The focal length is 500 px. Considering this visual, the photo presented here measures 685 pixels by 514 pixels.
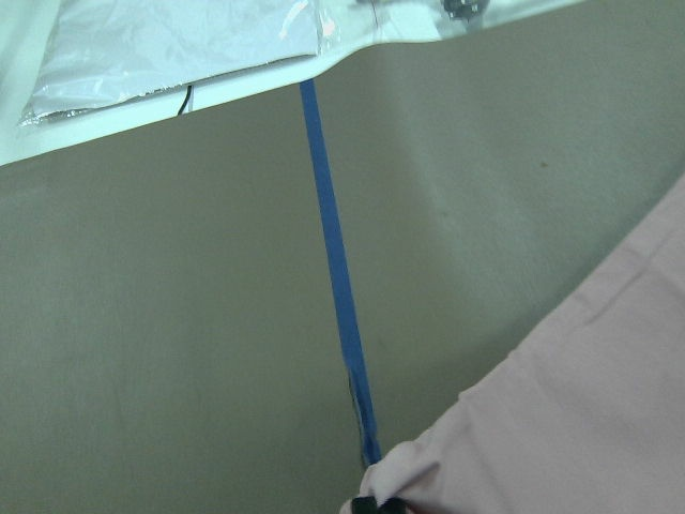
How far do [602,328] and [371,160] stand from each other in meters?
0.154

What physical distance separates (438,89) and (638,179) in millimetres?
127

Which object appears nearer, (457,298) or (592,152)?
(457,298)

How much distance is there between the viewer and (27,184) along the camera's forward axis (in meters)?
0.356

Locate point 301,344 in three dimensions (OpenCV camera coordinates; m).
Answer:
(-0.021, 0.043, 0.253)

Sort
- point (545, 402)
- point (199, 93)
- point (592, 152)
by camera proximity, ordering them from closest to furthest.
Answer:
1. point (545, 402)
2. point (592, 152)
3. point (199, 93)

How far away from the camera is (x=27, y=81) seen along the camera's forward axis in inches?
23.67

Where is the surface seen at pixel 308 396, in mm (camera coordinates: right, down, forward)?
(-16, 66, 239)

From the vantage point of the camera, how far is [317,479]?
0.724 feet

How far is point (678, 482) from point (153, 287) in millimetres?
266

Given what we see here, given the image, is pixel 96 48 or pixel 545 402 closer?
pixel 545 402

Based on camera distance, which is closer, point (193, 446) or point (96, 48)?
point (193, 446)

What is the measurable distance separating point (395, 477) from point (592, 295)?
126 millimetres

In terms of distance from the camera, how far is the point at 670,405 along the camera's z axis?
0.197 m

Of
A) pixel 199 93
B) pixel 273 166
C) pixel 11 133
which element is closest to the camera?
pixel 273 166

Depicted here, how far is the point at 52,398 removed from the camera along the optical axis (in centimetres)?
26.9

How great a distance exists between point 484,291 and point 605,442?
0.083m

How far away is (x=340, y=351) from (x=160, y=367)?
0.098m

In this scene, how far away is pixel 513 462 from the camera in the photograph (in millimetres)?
188

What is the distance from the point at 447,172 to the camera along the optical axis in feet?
0.925

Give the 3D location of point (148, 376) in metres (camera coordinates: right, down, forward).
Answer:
(-0.103, 0.062, 0.263)

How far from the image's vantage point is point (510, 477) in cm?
18.5

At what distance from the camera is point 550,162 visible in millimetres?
272
